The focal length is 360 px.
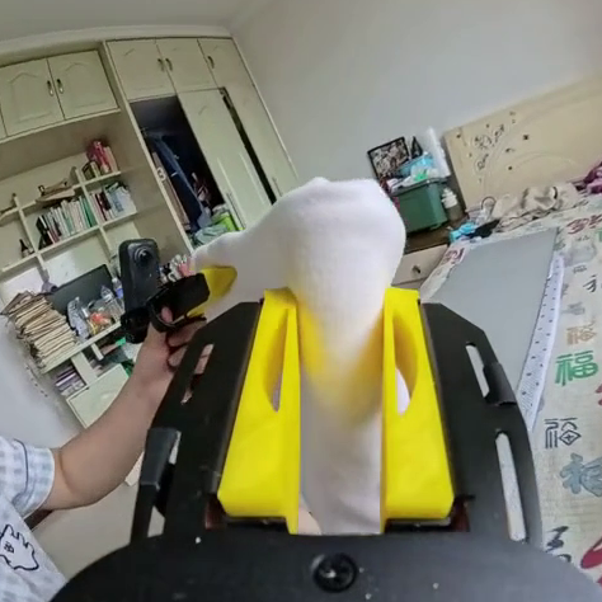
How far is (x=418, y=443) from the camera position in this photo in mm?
68

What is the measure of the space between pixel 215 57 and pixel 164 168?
1.106 m

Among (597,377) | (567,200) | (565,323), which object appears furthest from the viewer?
(567,200)

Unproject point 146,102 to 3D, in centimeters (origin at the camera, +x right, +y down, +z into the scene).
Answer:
(-109.0, -134.5, 215.6)

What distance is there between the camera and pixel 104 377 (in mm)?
1856

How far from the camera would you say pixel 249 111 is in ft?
8.972

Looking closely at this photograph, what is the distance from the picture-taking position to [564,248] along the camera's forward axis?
40.73 inches

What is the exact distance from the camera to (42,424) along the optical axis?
190.3 cm

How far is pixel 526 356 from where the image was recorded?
65.2cm

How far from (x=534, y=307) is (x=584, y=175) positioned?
4.508 feet

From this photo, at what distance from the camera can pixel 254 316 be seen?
0.346ft

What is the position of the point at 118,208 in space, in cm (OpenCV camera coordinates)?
(-133.2, -65.8, 240.5)

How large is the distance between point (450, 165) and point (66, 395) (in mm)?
2679

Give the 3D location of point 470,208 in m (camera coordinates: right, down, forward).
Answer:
(1.035, -0.577, 2.012)

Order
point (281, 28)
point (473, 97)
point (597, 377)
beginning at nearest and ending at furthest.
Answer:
1. point (597, 377)
2. point (473, 97)
3. point (281, 28)

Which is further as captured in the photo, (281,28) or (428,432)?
(281,28)

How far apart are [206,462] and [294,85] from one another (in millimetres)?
3071

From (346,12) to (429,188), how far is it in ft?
4.767

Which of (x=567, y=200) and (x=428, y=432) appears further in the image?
(x=567, y=200)

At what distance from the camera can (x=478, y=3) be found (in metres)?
1.517

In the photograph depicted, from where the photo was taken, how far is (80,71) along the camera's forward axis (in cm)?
189.7

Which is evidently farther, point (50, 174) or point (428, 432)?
point (50, 174)

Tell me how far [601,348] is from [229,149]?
2.645 m
